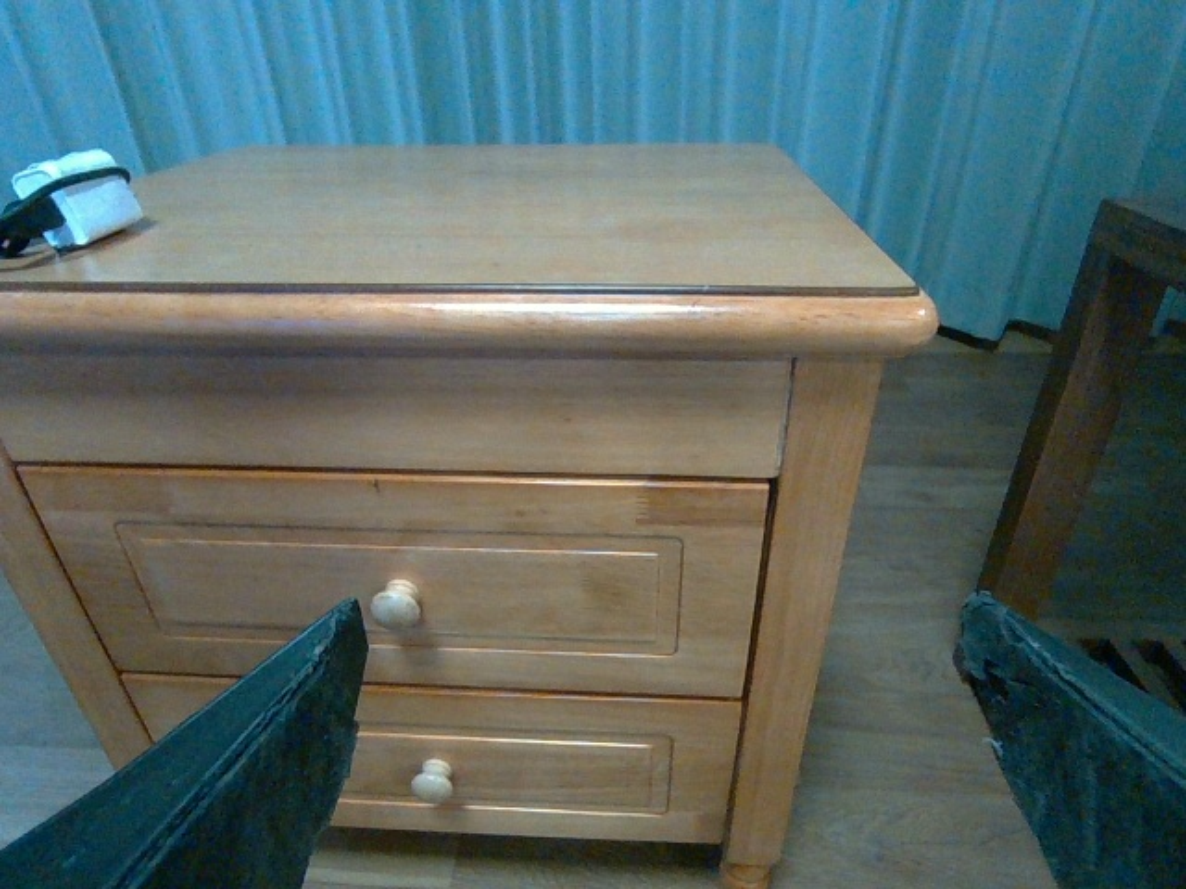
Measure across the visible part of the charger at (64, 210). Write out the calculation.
Real size ≈ 4.0 cm
Edges: (47, 160), (77, 249)
Size in the image = √((77 − 47)² + (249 − 160)²) = 94 px
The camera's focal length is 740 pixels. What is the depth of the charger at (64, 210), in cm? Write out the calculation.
Depth = focal length × real size / size in the image = 740 × 4.0 / 94 = 31.5 cm
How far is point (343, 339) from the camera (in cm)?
28.6
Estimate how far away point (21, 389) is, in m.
0.31
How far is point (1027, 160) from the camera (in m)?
1.10
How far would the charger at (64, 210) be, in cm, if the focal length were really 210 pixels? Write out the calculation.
Depth = focal length × real size / size in the image = 210 × 4.0 / 94 = 8.9 cm
